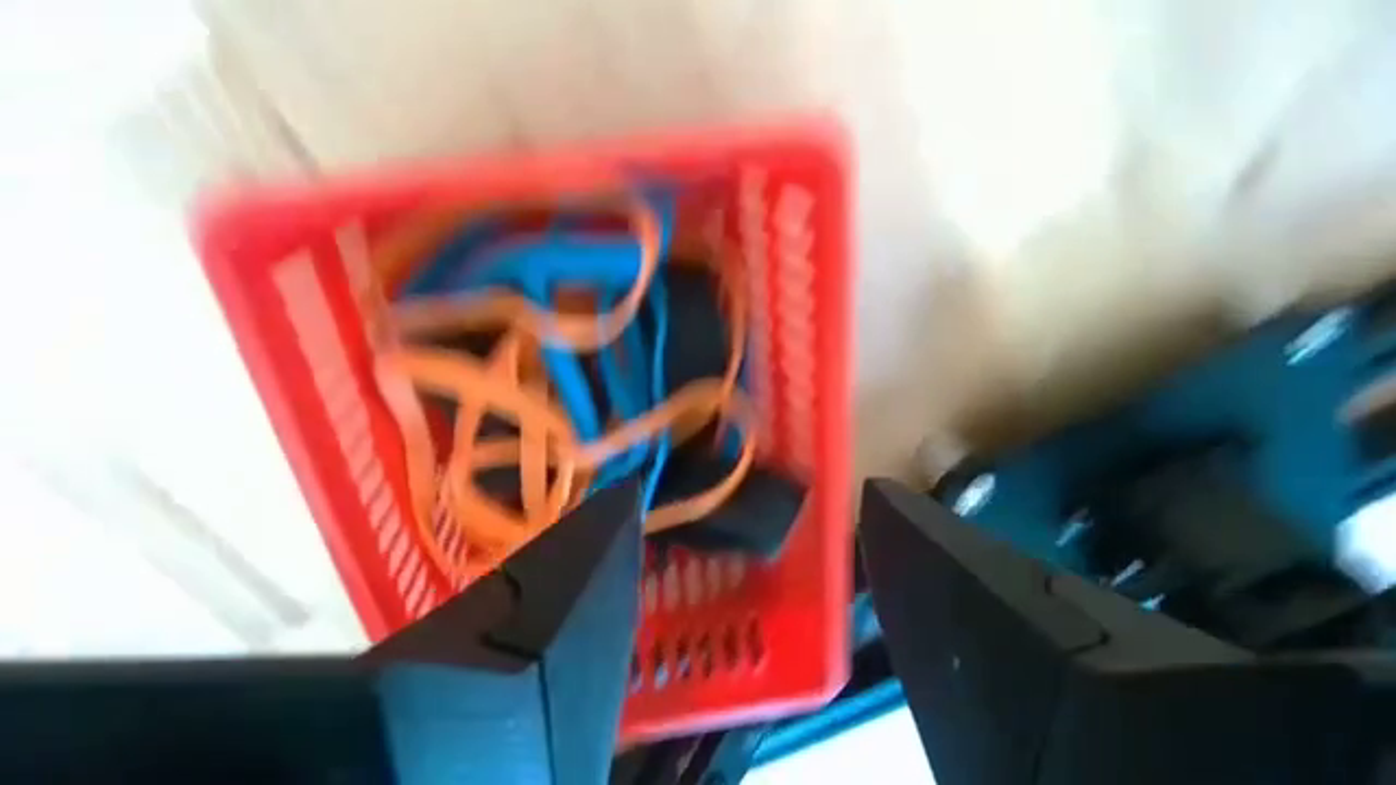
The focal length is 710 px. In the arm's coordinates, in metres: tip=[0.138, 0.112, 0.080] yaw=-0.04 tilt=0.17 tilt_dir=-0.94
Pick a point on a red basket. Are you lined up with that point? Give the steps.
Red basket: at (797, 393)
Where the gripper would land: (705, 321)
Gap right in the picture ≈ 0.019 m
Gap up in the picture ≈ -0.011 m
Picture right, in the arm's axes = (cos(yaw), sin(yaw)) = (cos(-0.04), sin(-0.04)) = (0.999, -0.040)
Picture up, in the arm's axes = (-sin(yaw), cos(yaw)) = (0.040, 0.999)
Move = gap right × picture right + gap up × picture up = 0.019 × (0.999, -0.040) + (-0.011) × (0.040, 0.999) = (0.019, -0.012) m
Target = tip + move = (0.138, 0.112) + (0.019, -0.012) = (0.157, 0.100) m
Distance to move = √(0.019² + (-0.012)²) = 0.022 m
Lined up (within 0.02 m)? 0.022 ≥ 0.02, so no
